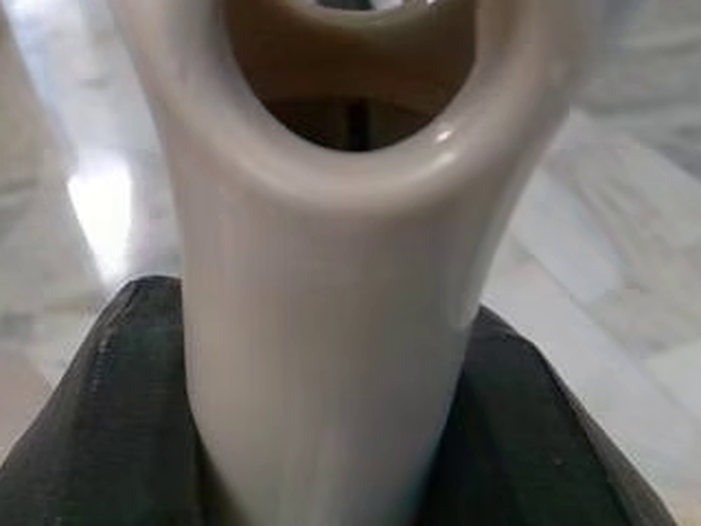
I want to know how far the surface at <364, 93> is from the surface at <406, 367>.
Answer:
About 0.019 meters.
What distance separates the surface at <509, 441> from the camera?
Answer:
About 0.068 meters.
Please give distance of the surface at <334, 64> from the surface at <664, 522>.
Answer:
About 0.046 meters.
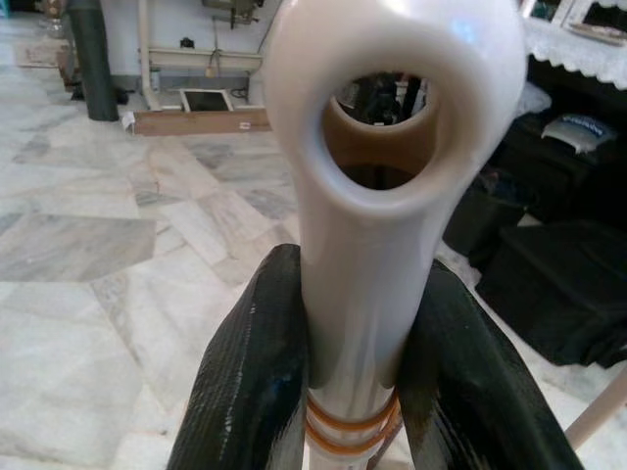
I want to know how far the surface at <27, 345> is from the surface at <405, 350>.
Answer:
About 1.077 meters.
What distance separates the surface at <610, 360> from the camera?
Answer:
About 1.128 meters.
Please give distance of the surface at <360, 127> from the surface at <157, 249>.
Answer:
About 1.245 meters.
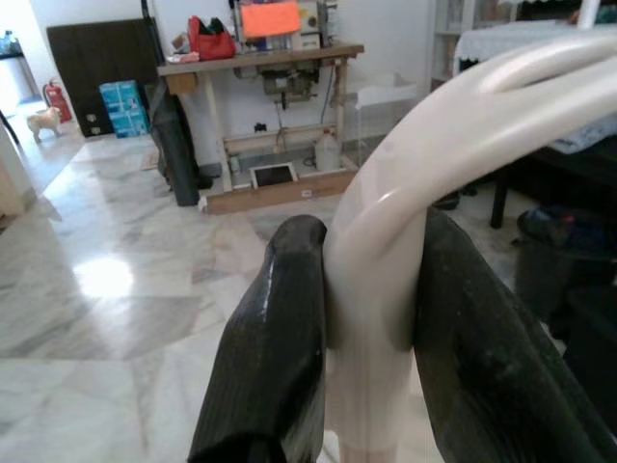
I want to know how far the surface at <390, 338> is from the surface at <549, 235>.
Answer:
About 1.177 meters.
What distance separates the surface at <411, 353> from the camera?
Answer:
About 0.085 meters.
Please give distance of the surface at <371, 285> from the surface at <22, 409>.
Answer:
About 1.297 meters.
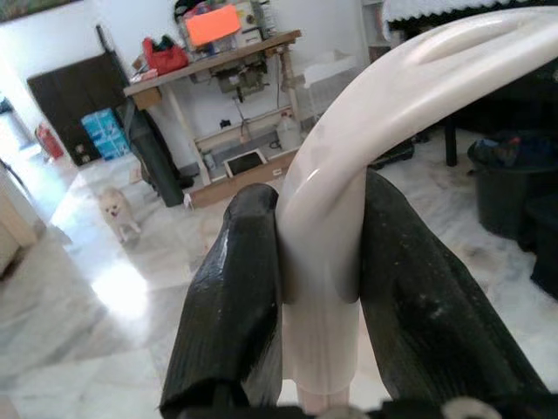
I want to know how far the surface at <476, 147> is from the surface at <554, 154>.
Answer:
About 0.202 meters.
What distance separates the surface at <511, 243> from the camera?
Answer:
About 1.076 meters.
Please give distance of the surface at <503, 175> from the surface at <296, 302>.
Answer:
About 1.119 meters.
